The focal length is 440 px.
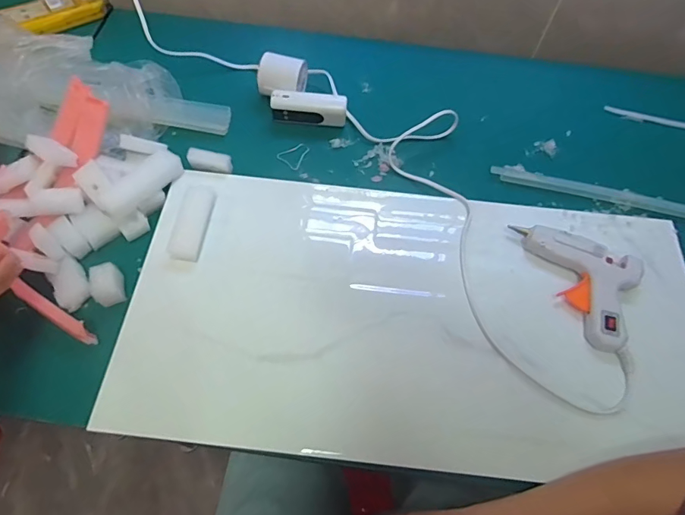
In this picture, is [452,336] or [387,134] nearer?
[452,336]

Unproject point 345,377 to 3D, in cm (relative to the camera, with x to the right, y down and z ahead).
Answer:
(0.3, 12.0, 43.5)

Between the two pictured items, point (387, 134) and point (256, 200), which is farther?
point (387, 134)

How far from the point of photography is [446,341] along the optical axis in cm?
44.1

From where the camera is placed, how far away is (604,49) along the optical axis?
743 mm

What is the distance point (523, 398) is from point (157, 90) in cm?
55.5

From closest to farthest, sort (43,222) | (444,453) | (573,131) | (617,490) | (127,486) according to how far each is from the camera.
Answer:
1. (617,490)
2. (444,453)
3. (43,222)
4. (573,131)
5. (127,486)

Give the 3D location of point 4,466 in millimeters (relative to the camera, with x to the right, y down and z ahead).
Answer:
(-799, 494, 1015)

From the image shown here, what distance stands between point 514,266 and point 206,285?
13.22 inches

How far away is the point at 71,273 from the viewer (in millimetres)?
449

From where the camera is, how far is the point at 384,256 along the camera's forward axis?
0.476 meters

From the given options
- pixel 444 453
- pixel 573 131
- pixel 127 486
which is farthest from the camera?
pixel 127 486

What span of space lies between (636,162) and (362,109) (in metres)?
0.375

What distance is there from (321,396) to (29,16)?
26.54 inches

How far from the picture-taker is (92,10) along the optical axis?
0.644 metres

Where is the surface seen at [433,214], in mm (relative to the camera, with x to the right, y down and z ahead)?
(105, -49, 504)

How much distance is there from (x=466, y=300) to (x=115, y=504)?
992 mm

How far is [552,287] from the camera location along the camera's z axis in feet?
1.562

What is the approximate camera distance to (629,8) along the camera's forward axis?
673mm

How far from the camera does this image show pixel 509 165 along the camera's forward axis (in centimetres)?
56.4

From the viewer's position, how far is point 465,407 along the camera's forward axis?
0.429 m

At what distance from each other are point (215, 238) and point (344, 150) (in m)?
0.204

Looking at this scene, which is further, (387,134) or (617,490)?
(387,134)
